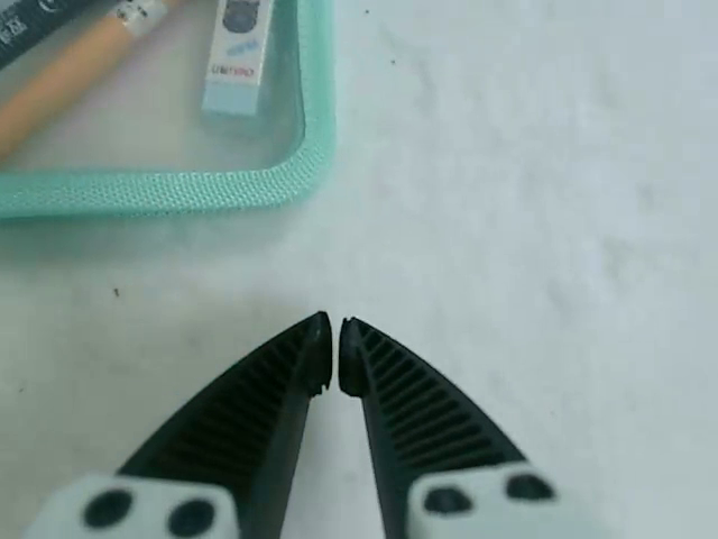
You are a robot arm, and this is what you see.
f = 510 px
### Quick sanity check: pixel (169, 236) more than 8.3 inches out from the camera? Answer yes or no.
no

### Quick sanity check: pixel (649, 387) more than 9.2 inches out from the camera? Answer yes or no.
no

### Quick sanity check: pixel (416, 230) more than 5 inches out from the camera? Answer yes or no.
yes

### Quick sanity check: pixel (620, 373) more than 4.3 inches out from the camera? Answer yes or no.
yes

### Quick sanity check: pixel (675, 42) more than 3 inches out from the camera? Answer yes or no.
yes

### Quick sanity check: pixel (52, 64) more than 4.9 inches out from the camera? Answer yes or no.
yes

